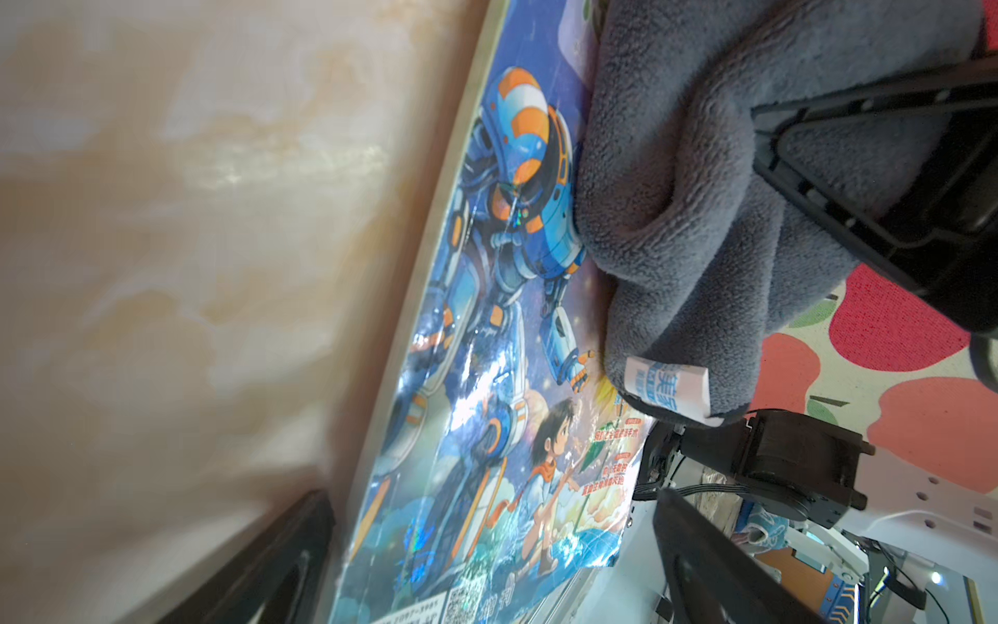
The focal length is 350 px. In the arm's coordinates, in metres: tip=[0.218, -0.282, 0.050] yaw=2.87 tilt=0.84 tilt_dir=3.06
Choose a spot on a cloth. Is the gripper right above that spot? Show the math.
Cloth: pixel (701, 190)
Where the gripper would land: (444, 464)
Error right in the image ≈ 0.075 m
Error up in the image ≈ 0.075 m
Image right, in the arm's axes = (cos(yaw), sin(yaw)) = (cos(2.87), sin(2.87)) = (-0.963, 0.268)
Image up, in the arm's axes = (-sin(yaw), cos(yaw)) = (-0.268, -0.963)
Move = error right × image right + error up × image up = 0.075 × (-0.963, 0.268) + 0.075 × (-0.268, -0.963) = (-0.092, -0.052) m
New position = tip + move = (0.218, -0.282) + (-0.092, -0.052) = (0.126, -0.334) m
Distance to move = √((-0.092)² + (-0.052)²) = 0.106 m
Lined up (within 0.02 m)? 0.106 ≥ 0.02, so no
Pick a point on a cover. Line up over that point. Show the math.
Cover: pixel (487, 377)
Where the gripper would land: (444, 464)
Error right in the image ≈ 0.018 m
Error up in the image ≈ 0.022 m
Image right, in the arm's axes = (cos(yaw), sin(yaw)) = (cos(2.87), sin(2.87)) = (-0.963, 0.268)
Image up, in the arm's axes = (-sin(yaw), cos(yaw)) = (-0.268, -0.963)
Move = error right × image right + error up × image up = 0.018 × (-0.963, 0.268) + 0.022 × (-0.268, -0.963) = (-0.023, -0.016) m
New position = tip + move = (0.218, -0.282) + (-0.023, -0.016) = (0.195, -0.298) m
Distance to move = √((-0.023)² + (-0.016)²) = 0.028 m
Lined up before the move (within 0.02 m)? 0.028 ≥ 0.02, so no
